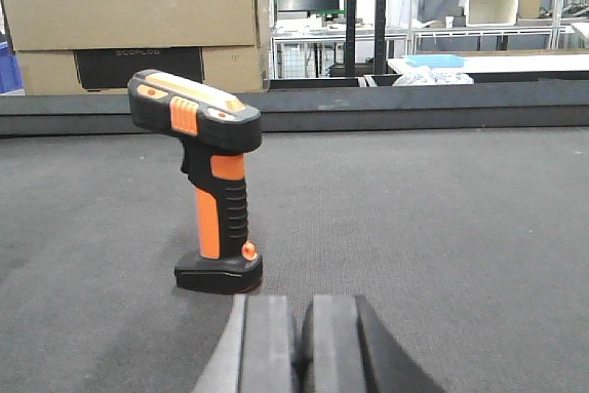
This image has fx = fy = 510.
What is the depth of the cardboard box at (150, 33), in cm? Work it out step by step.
Actual span ≈ 48.9 cm
Edge pixels: (9, 37), (269, 30)
Span in pixels = √((269 - 9)² + (37 - 30)²) = 260 px
Depth = focal length × actual span / span in pixels = 510 × 48.9 / 260 = 95.9 cm
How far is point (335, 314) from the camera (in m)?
0.11
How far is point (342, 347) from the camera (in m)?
0.10
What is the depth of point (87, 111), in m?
1.00
